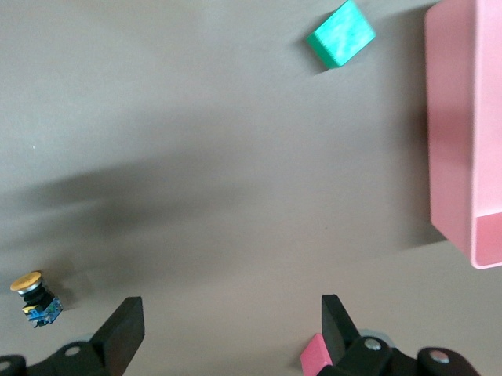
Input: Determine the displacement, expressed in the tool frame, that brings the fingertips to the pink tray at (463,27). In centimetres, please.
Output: Right by 22.3 cm, up by 20.4 cm, forward by 16.1 cm
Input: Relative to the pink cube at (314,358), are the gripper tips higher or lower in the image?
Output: Higher
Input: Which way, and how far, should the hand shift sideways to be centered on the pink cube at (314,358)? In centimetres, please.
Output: Right by 11.6 cm
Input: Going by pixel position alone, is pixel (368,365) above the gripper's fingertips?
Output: No
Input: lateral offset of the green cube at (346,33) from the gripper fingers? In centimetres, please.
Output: Right by 11.4 cm
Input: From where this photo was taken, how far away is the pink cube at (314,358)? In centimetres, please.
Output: 49.5 cm
